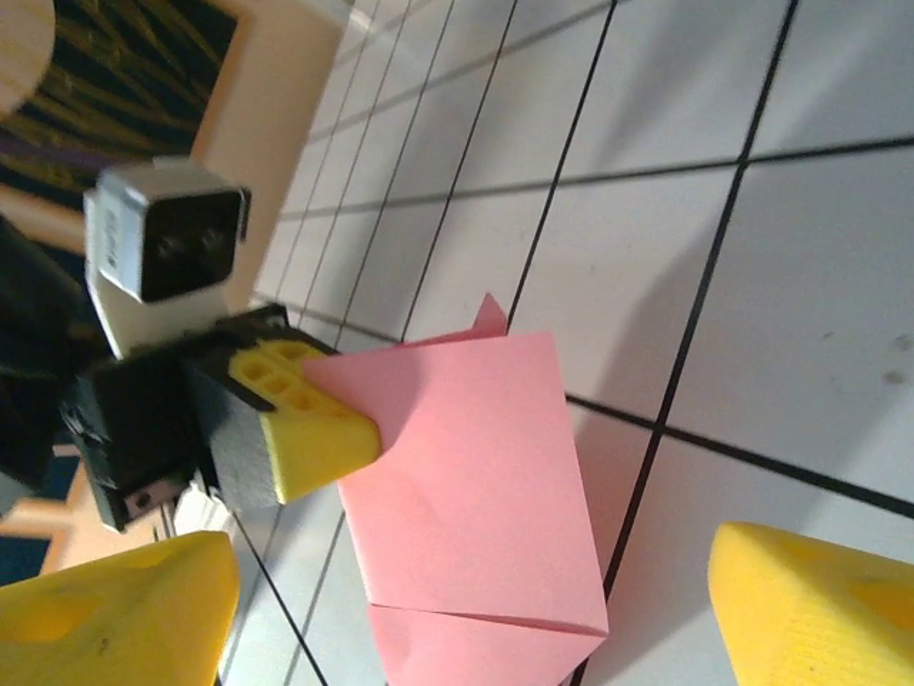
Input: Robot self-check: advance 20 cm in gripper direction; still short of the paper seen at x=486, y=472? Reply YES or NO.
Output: NO
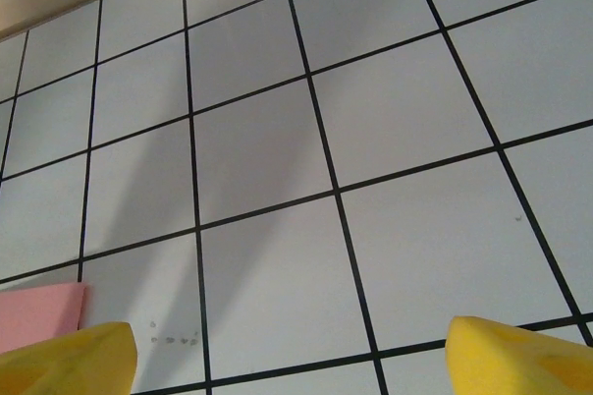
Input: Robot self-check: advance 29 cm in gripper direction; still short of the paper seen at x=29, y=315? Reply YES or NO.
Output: NO
